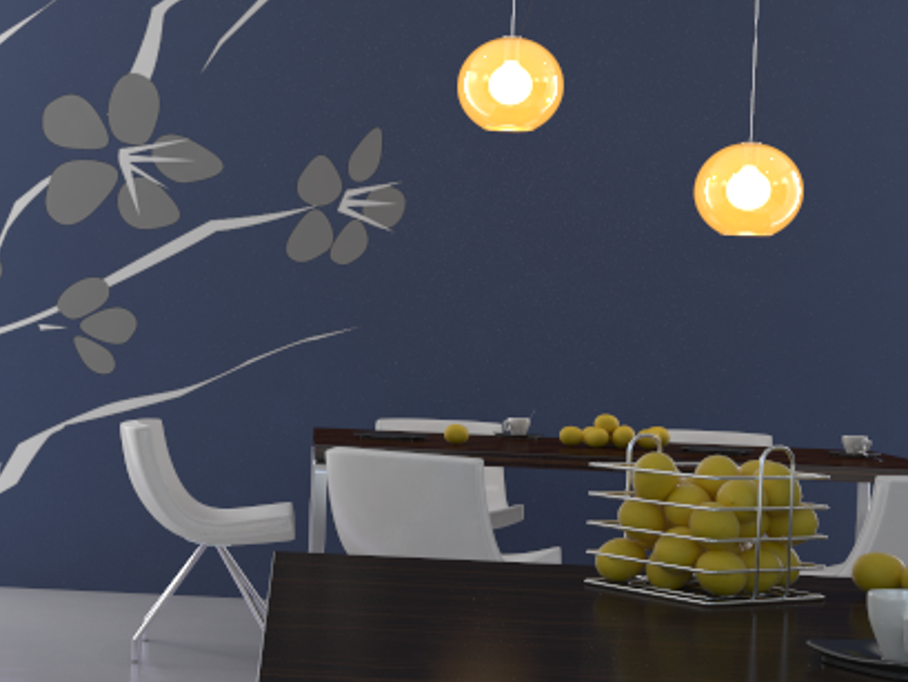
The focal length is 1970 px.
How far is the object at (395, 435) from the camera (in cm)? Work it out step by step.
Endpoints: (355, 437), (437, 433)
Physical span ≈ 27.9 cm
Span in pixels = √((437 - 355)² + (437 - 433)²) = 82 px
Depth = focal length · physical span / span in pixels = 1970 · 27.9 / 82 = 670.3 cm
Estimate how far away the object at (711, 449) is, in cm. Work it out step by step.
Endpoints: (672, 447), (763, 449)
Physical span ≈ 30.9 cm
Span in pixels = √((763 - 672)² + (449 - 447)²) = 91 px
Depth = focal length · physical span / span in pixels = 1970 · 30.9 / 91 = 668.9 cm
